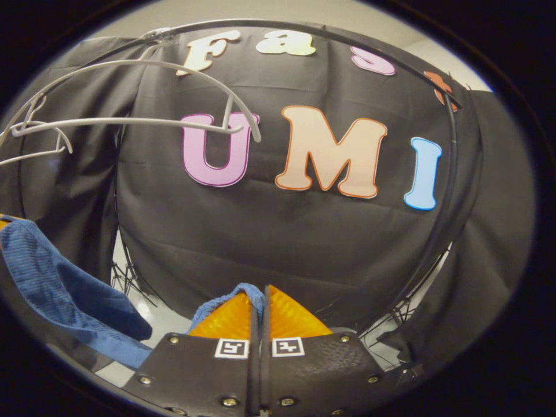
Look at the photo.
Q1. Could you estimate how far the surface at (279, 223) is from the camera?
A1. approximately 0.616 m

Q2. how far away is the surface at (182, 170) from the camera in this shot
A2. approximately 0.607 m

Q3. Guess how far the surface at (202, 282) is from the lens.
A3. approximately 0.698 m

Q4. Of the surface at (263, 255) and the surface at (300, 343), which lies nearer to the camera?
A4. the surface at (300, 343)

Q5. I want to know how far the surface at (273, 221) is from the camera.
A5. approximately 0.617 m

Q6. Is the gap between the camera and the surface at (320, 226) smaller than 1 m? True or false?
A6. true

